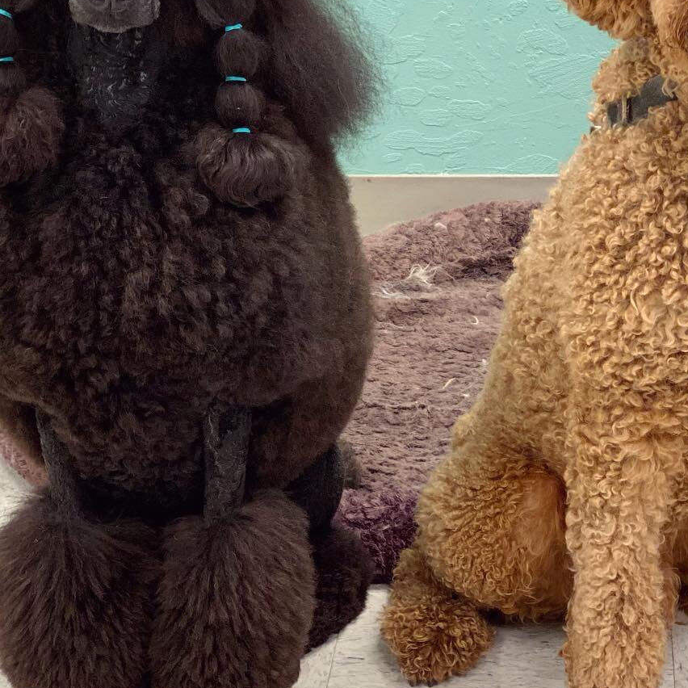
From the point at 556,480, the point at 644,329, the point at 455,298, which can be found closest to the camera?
the point at 644,329

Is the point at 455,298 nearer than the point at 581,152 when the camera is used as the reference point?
No

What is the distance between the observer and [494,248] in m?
2.47

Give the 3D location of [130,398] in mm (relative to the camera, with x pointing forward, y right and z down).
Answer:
(1376, -197, 50)

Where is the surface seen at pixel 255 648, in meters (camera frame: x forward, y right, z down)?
(1.46, -0.09, 0.30)

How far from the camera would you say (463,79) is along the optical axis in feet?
8.34

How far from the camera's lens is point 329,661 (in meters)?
1.66

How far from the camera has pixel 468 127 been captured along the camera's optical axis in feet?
8.50

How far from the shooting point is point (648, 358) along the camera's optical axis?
1267 mm

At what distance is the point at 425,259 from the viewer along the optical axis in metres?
2.47

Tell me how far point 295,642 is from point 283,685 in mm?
51

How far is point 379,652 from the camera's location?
1.67m

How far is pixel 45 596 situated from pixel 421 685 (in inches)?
16.7

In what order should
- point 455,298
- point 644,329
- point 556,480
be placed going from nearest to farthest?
point 644,329 → point 556,480 → point 455,298

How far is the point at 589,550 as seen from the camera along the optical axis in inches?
52.7

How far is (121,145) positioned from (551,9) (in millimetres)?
1322

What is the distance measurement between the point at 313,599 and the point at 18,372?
0.40 m

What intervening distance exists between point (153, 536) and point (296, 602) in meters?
0.16

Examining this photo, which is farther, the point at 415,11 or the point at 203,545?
the point at 415,11

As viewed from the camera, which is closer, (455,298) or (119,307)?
(119,307)

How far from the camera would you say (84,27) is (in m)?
1.30

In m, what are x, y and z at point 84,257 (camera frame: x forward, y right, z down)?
(1.32, -0.23, -0.08)

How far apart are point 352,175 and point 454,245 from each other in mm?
291
